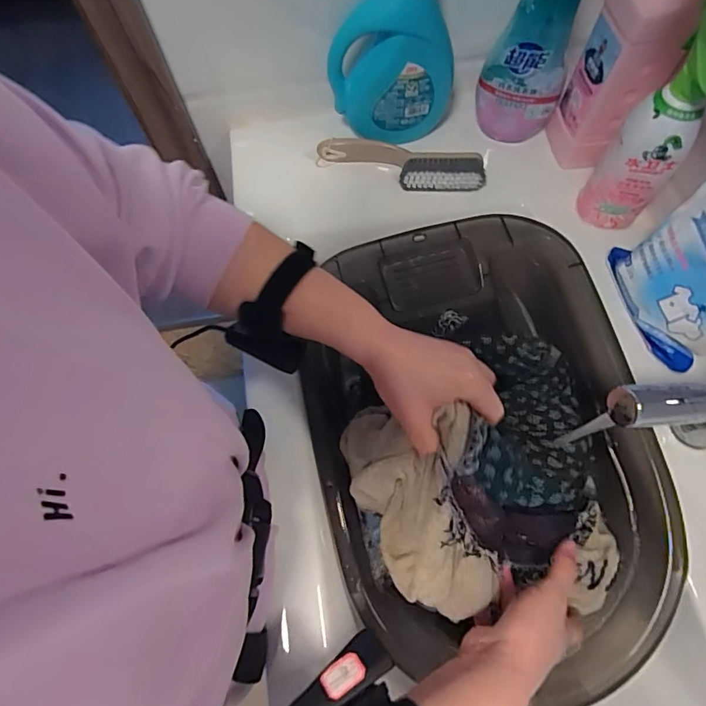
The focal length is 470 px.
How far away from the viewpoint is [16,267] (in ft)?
0.627

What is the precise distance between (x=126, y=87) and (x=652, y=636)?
0.793m

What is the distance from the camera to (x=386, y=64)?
0.509m

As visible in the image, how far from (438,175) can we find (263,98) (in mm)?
268

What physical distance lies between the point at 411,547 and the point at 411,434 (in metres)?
0.113

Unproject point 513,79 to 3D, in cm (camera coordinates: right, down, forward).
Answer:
(19.4, -33.2, 53.2)

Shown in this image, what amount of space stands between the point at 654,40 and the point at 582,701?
2.021ft

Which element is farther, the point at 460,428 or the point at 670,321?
the point at 670,321

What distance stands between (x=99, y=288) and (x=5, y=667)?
0.518ft

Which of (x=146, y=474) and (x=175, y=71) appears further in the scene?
(x=175, y=71)

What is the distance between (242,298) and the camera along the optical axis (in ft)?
1.200

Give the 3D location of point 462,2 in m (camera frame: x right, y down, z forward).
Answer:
(0.158, -0.504, 0.624)

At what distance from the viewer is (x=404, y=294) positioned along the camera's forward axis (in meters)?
0.535

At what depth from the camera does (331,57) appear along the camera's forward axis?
53.5cm

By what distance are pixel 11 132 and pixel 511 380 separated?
16.75 inches

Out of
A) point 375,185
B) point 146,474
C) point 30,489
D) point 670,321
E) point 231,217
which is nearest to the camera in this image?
point 30,489

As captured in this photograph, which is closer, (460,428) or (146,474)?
(146,474)

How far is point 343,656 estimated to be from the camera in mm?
332

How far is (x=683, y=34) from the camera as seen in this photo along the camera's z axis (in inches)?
16.52

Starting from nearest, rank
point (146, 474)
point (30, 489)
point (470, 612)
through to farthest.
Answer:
point (30, 489), point (146, 474), point (470, 612)

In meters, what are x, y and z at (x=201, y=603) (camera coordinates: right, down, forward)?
(-0.074, 0.120, 0.239)

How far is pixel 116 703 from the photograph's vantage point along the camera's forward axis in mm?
190

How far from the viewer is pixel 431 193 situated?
1.932 ft
